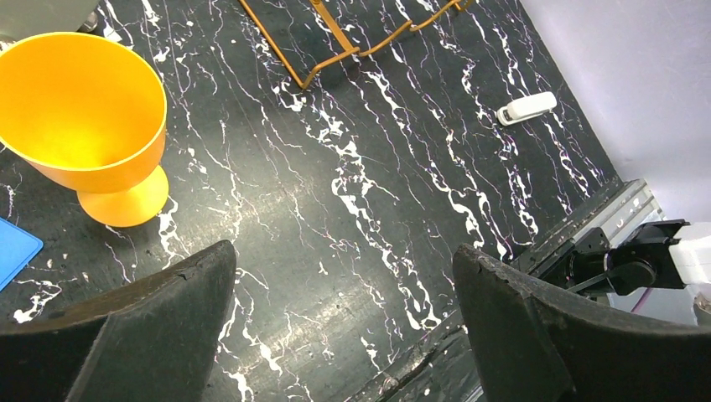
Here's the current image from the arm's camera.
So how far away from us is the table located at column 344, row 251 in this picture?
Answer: around 41.5 cm
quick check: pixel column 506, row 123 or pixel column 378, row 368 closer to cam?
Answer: pixel column 378, row 368
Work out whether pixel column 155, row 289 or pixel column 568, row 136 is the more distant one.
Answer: pixel column 568, row 136
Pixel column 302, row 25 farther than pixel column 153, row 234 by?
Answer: around 12.5 cm
